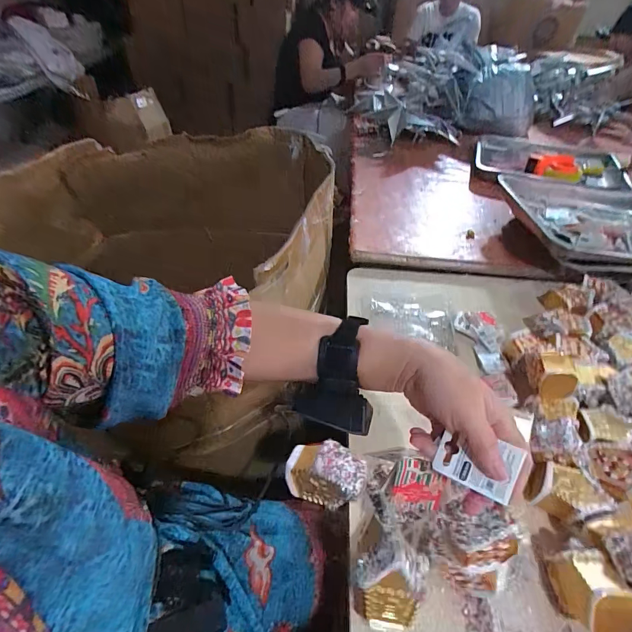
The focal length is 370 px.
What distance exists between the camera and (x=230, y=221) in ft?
3.65

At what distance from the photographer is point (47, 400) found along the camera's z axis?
0.750ft

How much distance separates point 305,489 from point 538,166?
120.9 centimetres

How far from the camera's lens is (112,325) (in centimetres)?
24.9

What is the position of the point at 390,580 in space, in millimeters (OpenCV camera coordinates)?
(73, 258, 366)

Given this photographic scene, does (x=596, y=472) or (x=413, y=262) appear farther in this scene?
(x=413, y=262)

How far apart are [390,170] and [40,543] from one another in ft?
3.94

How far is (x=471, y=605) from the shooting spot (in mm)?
409

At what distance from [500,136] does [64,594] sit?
5.193 ft

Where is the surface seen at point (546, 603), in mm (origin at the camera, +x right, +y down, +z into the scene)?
(254, 317, 413)

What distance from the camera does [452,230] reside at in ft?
3.01

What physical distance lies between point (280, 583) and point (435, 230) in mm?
774

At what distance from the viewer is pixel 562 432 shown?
47.5 centimetres

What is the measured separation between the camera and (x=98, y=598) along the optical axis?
8.77 inches

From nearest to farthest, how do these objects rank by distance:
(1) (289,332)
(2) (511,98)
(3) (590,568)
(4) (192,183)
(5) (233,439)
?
(1) (289,332)
(3) (590,568)
(5) (233,439)
(4) (192,183)
(2) (511,98)

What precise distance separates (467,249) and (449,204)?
0.22 m

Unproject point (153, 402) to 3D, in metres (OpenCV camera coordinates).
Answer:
(-0.126, 0.067, 0.291)

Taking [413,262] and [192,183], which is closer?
[413,262]

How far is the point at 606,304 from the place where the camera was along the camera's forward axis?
71.0 centimetres

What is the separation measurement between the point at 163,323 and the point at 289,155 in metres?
0.79

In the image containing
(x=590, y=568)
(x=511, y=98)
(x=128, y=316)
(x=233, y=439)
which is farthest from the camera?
(x=511, y=98)

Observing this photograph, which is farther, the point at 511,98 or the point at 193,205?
the point at 511,98

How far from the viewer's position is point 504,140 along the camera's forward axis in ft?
4.27
